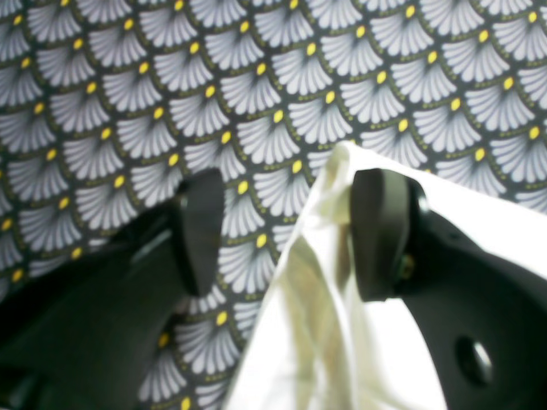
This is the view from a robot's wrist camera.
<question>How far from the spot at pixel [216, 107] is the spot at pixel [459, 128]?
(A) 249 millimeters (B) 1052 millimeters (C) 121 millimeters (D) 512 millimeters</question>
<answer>(C) 121 millimeters</answer>
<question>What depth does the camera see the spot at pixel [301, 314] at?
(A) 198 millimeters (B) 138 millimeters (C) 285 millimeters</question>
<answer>(B) 138 millimeters</answer>
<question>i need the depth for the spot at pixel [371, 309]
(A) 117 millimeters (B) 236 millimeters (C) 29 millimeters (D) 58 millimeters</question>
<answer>(A) 117 millimeters</answer>
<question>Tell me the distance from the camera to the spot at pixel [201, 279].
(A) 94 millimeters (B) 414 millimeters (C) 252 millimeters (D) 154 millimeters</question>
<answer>(A) 94 millimeters</answer>
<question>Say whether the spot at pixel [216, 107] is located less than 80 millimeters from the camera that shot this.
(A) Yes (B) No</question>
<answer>(B) No</answer>
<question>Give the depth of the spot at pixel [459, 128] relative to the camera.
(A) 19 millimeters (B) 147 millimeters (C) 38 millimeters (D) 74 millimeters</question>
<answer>(B) 147 millimeters</answer>
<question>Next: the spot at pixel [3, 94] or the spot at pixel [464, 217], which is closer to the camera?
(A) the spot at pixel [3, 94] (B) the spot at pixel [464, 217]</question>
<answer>(B) the spot at pixel [464, 217]</answer>
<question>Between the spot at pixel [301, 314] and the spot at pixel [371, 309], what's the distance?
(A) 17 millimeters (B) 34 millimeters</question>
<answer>(B) 34 millimeters</answer>
